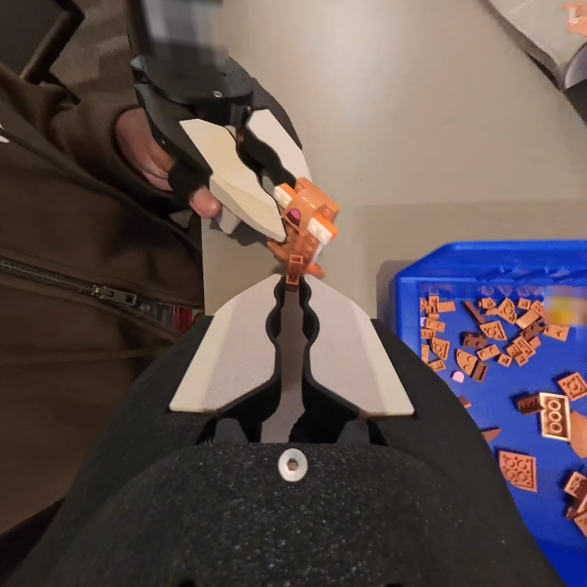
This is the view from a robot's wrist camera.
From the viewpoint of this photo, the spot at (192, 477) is 4.7 centimetres away.
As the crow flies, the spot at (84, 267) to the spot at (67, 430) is 11.7 centimetres.
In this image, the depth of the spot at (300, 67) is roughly 28.6 centimetres.
